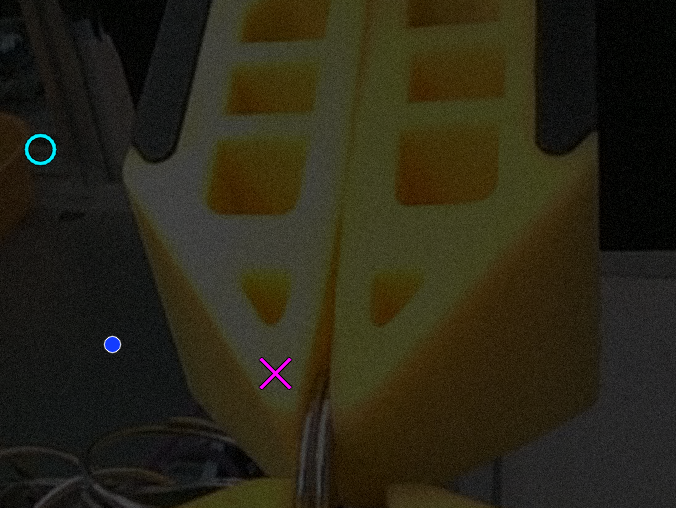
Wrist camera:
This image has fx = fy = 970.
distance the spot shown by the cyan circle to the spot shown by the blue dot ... 10.1 inches.
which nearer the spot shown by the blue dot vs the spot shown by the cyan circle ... The spot shown by the blue dot.
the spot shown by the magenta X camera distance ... 3.4 inches.
